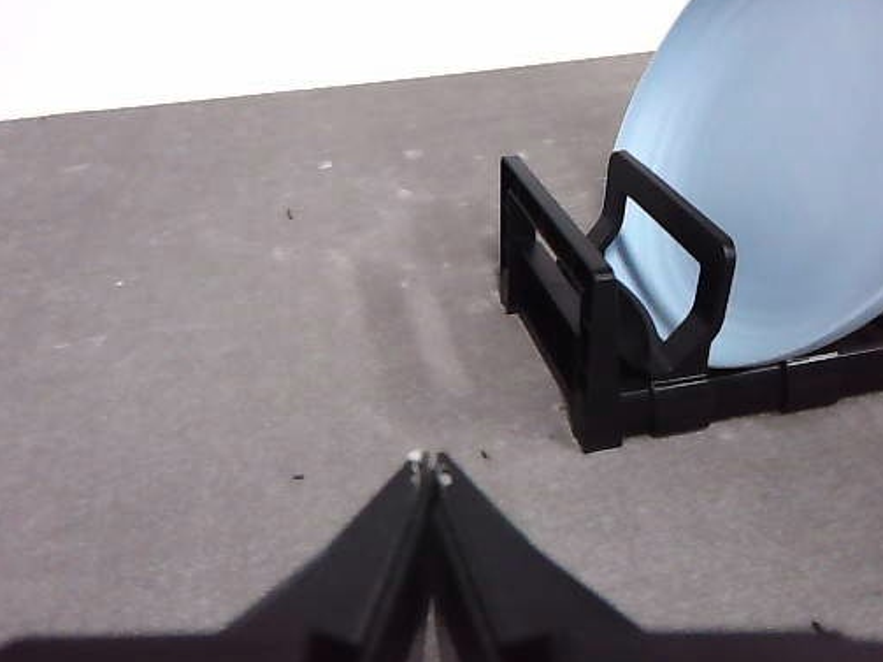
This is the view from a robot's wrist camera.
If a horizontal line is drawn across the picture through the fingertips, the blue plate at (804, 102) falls above it.
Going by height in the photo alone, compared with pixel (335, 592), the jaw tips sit higher.
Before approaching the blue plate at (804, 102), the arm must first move 155 mm right and 40 mm up.
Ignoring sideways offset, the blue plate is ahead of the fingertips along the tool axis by 227 mm.
